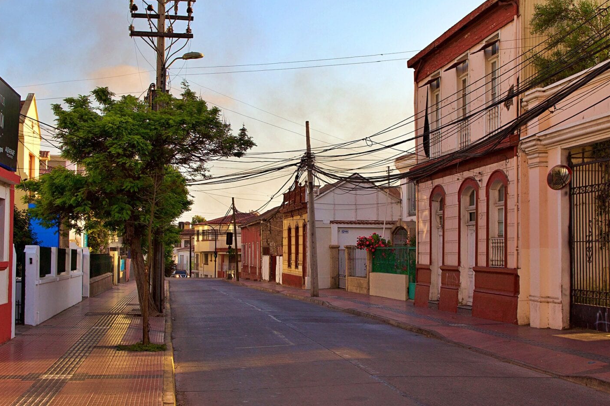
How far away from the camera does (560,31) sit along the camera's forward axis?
1652 centimetres

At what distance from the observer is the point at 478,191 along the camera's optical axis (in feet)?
62.0

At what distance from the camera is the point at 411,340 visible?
579 inches

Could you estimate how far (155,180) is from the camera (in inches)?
535

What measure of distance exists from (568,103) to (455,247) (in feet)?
21.7

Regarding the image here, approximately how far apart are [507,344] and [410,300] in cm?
1192

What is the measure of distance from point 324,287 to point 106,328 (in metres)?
21.4

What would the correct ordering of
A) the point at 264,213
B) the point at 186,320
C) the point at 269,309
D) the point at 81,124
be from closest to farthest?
the point at 81,124
the point at 186,320
the point at 269,309
the point at 264,213

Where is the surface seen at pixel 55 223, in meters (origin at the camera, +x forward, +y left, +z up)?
(18.39, 6.77, -0.56)

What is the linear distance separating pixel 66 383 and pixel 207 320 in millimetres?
10256

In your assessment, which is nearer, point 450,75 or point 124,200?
point 124,200

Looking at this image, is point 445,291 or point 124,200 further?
point 445,291

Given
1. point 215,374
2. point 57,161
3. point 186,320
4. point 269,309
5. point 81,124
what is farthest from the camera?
point 57,161

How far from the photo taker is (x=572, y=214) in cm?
1505

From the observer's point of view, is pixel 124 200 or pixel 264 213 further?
pixel 264 213

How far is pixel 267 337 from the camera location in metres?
14.9

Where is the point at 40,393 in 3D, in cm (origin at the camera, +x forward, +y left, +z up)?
(838, 326, -236)

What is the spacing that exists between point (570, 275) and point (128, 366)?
9821 mm

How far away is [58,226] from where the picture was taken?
18295mm

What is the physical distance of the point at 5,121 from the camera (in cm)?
1292

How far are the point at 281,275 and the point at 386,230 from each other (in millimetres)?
11468

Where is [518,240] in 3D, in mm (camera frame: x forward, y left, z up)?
(16446, -5265, -912)

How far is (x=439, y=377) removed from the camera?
10.0m
